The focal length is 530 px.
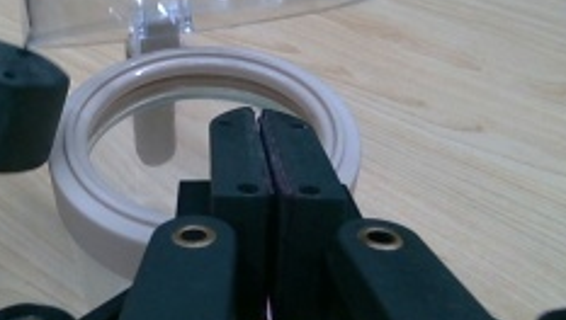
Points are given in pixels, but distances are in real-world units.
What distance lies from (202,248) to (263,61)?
0.100 metres

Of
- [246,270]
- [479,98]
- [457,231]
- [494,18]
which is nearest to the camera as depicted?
[246,270]

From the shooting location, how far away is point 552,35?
37.9 centimetres

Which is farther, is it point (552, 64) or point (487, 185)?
point (552, 64)

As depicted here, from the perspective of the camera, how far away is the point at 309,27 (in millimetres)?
362

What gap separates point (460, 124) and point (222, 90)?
175mm

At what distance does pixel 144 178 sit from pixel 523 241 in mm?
168

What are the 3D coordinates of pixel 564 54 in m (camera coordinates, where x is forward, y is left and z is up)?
(0.362, -0.179, 0.069)

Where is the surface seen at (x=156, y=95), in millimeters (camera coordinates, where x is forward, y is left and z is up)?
(159, 39, 20)

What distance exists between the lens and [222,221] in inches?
2.92

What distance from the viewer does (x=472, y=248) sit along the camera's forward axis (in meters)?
0.235

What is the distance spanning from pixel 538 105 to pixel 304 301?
11.01 inches

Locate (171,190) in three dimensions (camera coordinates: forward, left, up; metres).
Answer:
(0.240, 0.052, -0.014)

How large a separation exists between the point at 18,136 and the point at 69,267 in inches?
4.62

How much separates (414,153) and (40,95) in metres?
0.210

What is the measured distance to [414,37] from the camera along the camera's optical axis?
0.363m

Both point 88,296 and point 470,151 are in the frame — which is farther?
point 470,151

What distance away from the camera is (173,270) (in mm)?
64

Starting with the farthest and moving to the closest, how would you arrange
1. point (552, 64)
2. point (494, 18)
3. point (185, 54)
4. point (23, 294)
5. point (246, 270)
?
1. point (494, 18)
2. point (552, 64)
3. point (23, 294)
4. point (185, 54)
5. point (246, 270)

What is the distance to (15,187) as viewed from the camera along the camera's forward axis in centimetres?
23.1

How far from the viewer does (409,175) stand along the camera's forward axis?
0.867 ft

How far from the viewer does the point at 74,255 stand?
208 millimetres

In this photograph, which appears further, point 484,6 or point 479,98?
point 484,6
